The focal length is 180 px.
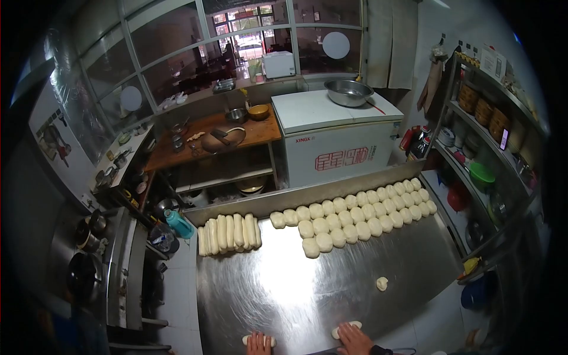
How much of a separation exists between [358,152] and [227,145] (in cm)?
110.3

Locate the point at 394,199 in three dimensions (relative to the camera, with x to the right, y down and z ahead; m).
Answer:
(0.559, 0.086, 0.739)

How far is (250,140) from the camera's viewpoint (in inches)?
49.91

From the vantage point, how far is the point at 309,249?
2.065 feet

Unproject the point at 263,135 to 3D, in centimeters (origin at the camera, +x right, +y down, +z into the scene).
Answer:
(-10.6, -34.6, 130.8)

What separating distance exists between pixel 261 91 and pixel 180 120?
2.736 ft

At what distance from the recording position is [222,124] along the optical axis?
1375 mm

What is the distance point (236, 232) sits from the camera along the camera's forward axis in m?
0.68

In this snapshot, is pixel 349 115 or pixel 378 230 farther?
pixel 349 115

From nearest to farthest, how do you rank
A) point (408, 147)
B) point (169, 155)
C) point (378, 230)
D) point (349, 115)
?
point (378, 230) < point (349, 115) < point (169, 155) < point (408, 147)

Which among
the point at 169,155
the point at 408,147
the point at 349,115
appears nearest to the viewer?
the point at 349,115

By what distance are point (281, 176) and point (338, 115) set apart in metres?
0.90

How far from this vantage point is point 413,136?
189.9cm

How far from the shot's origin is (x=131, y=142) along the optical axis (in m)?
1.37

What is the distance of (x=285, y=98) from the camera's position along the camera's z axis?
4.631 ft

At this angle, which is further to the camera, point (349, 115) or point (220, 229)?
point (349, 115)

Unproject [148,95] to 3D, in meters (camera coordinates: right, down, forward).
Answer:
(-1.287, -0.860, 1.310)

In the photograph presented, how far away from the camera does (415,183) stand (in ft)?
2.53

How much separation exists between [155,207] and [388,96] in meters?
3.17

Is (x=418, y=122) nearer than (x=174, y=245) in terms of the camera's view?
No

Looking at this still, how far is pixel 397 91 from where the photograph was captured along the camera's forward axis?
1805 millimetres

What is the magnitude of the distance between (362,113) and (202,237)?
4.489ft

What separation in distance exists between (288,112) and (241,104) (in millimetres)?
519
